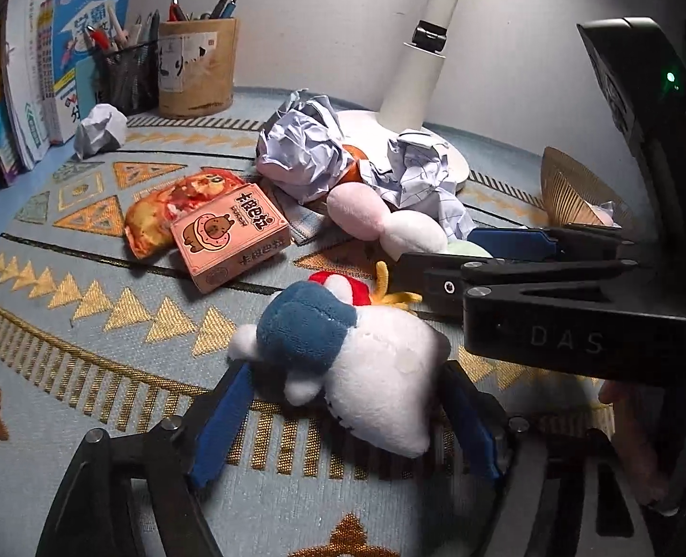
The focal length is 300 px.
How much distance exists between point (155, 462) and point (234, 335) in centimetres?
6.6

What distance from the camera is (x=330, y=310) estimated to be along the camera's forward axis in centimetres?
10.5

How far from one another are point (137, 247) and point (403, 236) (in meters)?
0.145

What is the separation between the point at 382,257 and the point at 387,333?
0.279ft

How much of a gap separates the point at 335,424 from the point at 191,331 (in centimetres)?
7.9

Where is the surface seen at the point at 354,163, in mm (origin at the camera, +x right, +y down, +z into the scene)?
(8, -80, 193)

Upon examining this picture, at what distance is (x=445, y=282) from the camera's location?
0.113 m

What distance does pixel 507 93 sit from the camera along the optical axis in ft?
0.959

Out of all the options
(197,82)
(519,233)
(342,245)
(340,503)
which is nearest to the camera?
(340,503)

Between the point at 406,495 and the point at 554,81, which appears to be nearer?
the point at 406,495

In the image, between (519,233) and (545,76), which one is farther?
(545,76)

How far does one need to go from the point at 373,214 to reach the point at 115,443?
0.158m

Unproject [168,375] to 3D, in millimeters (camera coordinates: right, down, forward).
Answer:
(-78, 43, 110)

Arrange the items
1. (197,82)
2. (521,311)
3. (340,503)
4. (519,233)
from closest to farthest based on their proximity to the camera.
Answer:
(521,311) < (340,503) < (519,233) < (197,82)

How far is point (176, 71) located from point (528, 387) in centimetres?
41.2

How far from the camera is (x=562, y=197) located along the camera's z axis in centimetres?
20.4

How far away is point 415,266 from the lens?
134 mm

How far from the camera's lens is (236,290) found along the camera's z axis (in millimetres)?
146

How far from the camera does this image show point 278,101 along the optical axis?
32.1 cm

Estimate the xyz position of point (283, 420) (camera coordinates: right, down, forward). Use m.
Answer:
(-0.025, 0.059, 0.111)

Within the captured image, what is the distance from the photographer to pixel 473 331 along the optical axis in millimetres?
78

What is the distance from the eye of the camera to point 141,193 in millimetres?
178

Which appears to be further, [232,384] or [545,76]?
[545,76]
